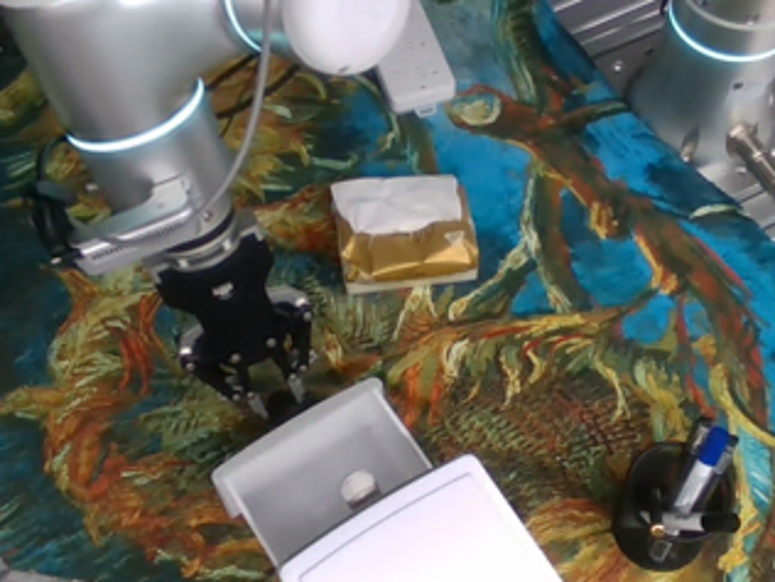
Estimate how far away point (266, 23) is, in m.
0.712
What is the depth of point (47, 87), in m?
0.738
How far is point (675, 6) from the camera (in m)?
1.086
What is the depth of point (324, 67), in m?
0.717
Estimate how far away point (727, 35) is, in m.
1.054
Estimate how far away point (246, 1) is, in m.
0.717
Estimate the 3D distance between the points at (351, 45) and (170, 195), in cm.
17.9
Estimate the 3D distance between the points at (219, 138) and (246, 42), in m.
0.086
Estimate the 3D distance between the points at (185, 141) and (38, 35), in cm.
12.0
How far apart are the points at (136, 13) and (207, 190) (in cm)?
14.2
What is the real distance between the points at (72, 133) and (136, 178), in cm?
5.0
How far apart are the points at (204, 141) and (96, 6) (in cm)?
12.9
